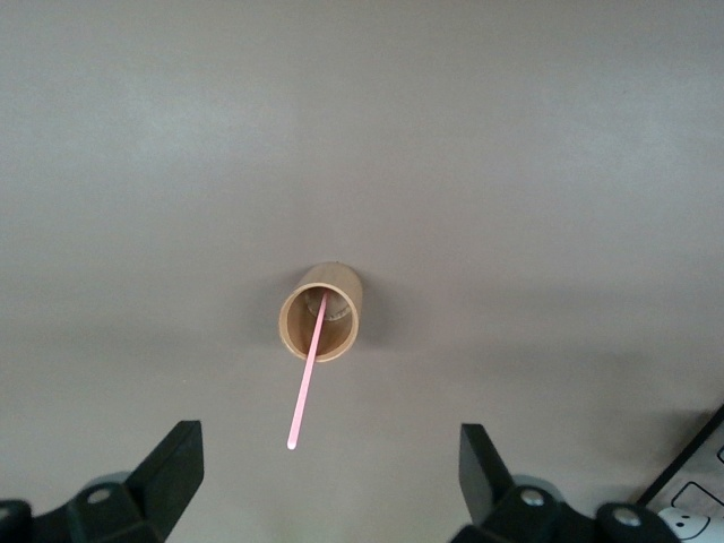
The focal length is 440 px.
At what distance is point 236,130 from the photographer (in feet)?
1.701

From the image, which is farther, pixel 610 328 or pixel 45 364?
pixel 45 364

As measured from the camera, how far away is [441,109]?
50.6cm

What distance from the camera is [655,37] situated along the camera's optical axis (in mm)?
484

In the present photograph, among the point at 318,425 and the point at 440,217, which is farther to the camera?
the point at 318,425

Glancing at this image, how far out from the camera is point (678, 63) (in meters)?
0.488

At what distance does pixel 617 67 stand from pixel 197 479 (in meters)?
0.572

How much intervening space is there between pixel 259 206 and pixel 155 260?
6.03 inches

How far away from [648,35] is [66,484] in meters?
0.949

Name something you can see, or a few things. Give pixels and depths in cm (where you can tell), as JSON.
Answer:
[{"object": "chopstick", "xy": [306, 381]}, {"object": "tan-orange cup", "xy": [341, 279], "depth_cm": 46.5}]

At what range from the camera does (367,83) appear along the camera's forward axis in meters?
0.503

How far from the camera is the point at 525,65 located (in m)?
0.494

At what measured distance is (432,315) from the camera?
555 mm

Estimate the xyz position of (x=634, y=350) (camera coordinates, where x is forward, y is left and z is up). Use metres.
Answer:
(0.556, -0.345, -0.099)

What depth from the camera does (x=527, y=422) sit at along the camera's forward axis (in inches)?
22.88

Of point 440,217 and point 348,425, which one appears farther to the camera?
point 348,425

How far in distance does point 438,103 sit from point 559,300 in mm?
283

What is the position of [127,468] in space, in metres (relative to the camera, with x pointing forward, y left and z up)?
(0.615, 0.337, -0.278)
